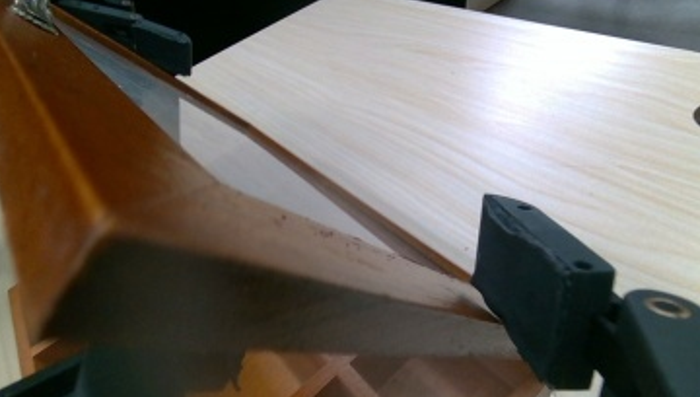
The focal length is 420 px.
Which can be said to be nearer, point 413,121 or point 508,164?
point 508,164

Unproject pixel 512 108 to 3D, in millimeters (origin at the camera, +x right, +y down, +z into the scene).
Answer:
(146, -81, 385)

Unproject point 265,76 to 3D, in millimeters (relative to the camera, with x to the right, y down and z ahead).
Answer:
(-106, -152, 526)

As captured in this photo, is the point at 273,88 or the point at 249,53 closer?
the point at 273,88

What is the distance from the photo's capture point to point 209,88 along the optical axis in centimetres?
53.3

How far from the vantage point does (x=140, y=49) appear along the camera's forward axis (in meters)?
0.264

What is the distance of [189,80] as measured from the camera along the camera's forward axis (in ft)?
1.830

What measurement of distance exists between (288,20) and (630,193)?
0.526 m

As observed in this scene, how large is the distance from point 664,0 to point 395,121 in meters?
2.138

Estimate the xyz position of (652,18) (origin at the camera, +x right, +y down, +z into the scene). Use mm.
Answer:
(1263, -753, 1802)

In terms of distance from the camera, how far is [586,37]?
444mm

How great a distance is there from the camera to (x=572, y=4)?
2.013m

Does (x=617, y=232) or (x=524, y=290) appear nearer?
(x=524, y=290)

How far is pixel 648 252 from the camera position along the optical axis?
0.853 feet

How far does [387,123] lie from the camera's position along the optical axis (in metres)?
0.404

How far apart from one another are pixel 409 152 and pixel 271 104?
0.616 feet

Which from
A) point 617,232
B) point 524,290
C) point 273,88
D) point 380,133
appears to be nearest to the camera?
point 524,290

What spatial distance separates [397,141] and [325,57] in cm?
20.7

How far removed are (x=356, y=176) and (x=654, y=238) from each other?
21.0 cm

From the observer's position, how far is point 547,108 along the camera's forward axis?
37.5cm

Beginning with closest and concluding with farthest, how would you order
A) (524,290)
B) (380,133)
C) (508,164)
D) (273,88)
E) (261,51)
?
1. (524,290)
2. (508,164)
3. (380,133)
4. (273,88)
5. (261,51)

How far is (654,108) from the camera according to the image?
34.9cm

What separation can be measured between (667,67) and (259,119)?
38.9cm
